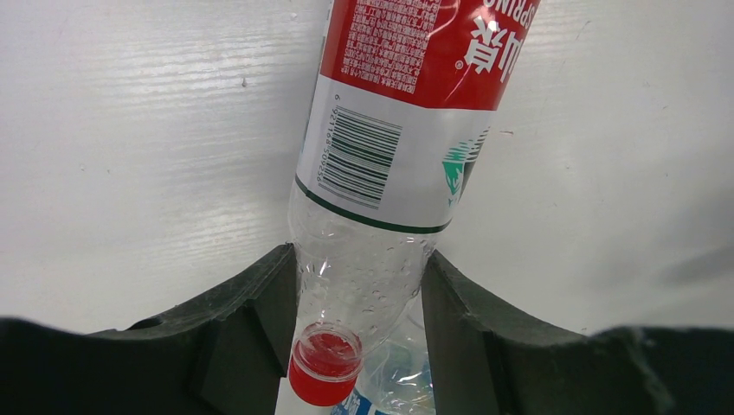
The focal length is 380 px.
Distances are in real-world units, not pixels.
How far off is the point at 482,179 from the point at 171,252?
186 millimetres

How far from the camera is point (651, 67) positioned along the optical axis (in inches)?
8.93

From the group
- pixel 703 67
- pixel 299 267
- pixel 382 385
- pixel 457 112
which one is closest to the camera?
pixel 457 112

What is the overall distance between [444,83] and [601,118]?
17.7 cm

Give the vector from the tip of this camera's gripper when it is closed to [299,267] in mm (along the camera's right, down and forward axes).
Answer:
(-22, 4, -9)

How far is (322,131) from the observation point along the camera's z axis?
11.9 centimetres

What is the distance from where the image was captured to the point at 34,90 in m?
0.173

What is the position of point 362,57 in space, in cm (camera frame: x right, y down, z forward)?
(-0.3, -4.4, 10.7)

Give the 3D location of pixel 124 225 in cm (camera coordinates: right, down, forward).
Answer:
(-13.3, 0.7, 19.9)

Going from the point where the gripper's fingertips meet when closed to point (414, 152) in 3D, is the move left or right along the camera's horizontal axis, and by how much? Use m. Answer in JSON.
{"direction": "right", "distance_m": 0.017}

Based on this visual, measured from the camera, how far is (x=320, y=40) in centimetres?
18.9

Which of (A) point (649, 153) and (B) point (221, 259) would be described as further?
(A) point (649, 153)

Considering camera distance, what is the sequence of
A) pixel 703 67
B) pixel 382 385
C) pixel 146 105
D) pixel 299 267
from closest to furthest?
pixel 299 267 → pixel 146 105 → pixel 382 385 → pixel 703 67

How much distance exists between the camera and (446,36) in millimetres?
101

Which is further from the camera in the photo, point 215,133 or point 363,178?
point 215,133

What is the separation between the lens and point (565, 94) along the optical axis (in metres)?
0.222

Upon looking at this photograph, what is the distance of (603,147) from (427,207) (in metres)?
0.178

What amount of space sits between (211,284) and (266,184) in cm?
6.9

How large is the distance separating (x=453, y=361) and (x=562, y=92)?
20.0cm

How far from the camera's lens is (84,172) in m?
0.188

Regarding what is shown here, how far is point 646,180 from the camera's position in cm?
25.2

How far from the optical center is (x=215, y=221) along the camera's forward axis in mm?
208

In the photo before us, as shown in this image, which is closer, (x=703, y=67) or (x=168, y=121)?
(x=168, y=121)

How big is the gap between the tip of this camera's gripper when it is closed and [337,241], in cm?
2.2

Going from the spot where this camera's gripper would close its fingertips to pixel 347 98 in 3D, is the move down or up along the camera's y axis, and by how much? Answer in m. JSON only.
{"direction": "up", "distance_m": 0.050}

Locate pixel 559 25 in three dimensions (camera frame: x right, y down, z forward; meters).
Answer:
(0.105, -0.105, 0.209)

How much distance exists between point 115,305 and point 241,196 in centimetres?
9.7
